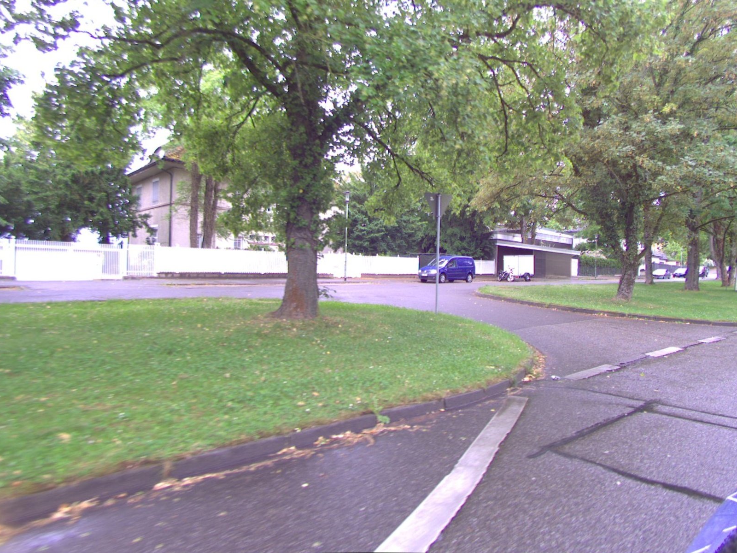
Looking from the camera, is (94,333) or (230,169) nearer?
(94,333)

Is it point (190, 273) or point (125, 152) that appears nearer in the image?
point (125, 152)

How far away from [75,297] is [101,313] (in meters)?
4.54

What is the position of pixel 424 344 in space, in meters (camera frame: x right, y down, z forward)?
(0.96, 1.11, 7.83)

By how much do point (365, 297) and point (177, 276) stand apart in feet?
38.7

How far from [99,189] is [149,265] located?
22.9 ft

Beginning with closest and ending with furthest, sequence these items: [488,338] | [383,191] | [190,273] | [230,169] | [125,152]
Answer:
[488,338] → [125,152] → [383,191] → [230,169] → [190,273]

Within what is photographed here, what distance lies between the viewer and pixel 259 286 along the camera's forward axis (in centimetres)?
1923

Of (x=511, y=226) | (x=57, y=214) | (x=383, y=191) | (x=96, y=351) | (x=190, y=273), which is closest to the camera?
(x=96, y=351)

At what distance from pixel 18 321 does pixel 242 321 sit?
3463mm

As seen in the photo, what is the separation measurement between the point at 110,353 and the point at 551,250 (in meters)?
53.6

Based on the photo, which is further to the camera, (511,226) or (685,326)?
(511,226)

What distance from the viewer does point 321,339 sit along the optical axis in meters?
7.52

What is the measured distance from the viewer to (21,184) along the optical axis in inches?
1076

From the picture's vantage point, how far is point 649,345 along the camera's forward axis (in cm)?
932

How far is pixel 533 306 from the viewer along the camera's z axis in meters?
15.7

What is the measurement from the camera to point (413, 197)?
13604 millimetres

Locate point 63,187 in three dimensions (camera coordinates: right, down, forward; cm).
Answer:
(-1595, -448, 2413)

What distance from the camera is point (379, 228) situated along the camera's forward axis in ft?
104

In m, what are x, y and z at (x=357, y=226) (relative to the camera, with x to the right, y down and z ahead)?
(-0.79, -3.38, 32.23)

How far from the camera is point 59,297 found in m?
12.1

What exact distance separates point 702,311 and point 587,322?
22.4 ft

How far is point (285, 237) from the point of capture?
27.7 ft
